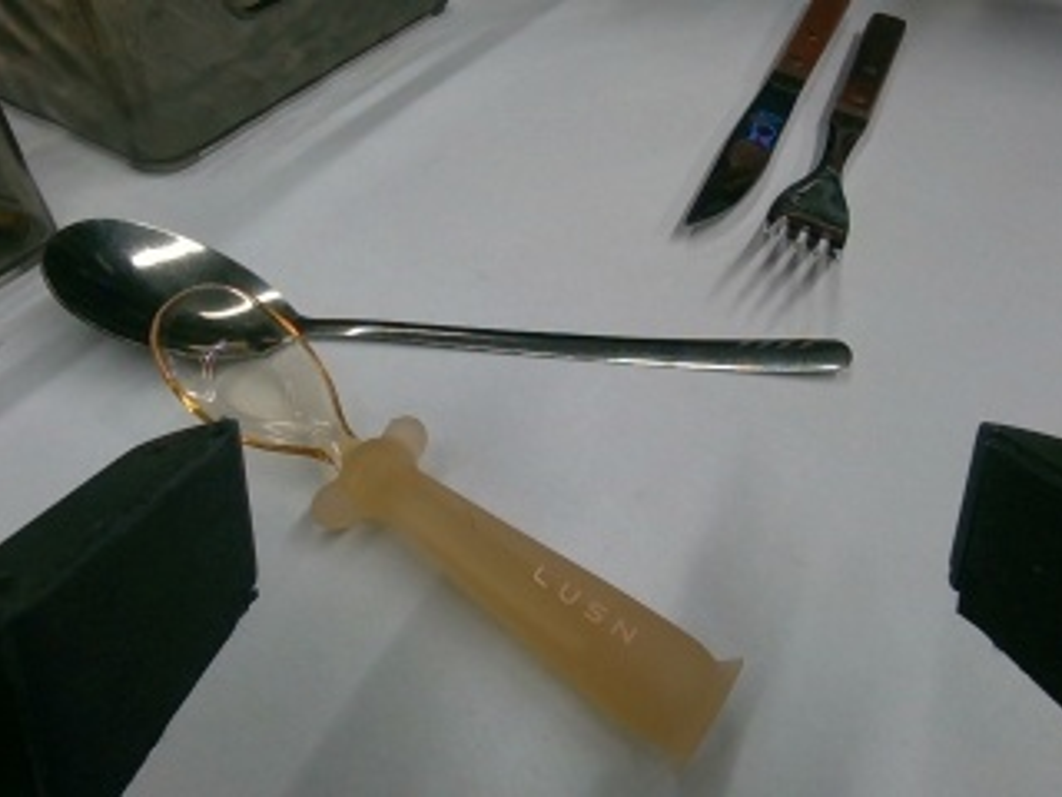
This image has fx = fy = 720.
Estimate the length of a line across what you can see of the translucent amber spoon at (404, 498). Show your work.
True size: about 12.8 cm
Opposite edges: (161, 314), (704, 725)
Size in the image = sqrt((704 - 161)^2 + (725 - 314)^2) = 681 px
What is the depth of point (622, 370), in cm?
17.5
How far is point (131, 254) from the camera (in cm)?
15.1
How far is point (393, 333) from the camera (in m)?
0.17
